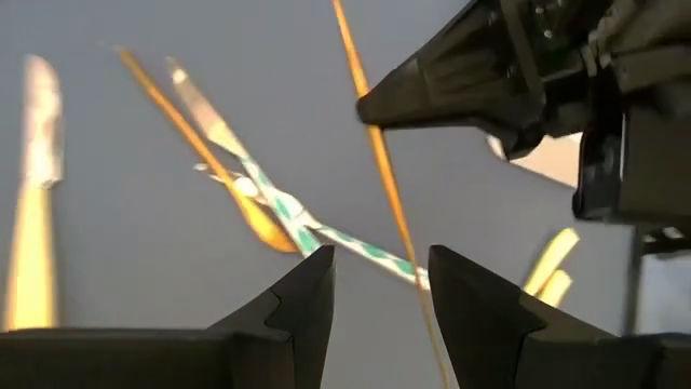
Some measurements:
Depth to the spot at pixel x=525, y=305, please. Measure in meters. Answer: about 0.067 meters
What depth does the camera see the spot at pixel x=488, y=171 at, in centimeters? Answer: about 40.0 centimeters
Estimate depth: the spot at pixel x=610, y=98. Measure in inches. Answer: about 5.2 inches
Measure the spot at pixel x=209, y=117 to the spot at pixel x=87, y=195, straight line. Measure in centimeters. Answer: about 10.6 centimeters
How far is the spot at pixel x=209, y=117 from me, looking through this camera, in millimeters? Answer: about 293 millimeters
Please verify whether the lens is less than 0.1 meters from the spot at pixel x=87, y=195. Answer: no
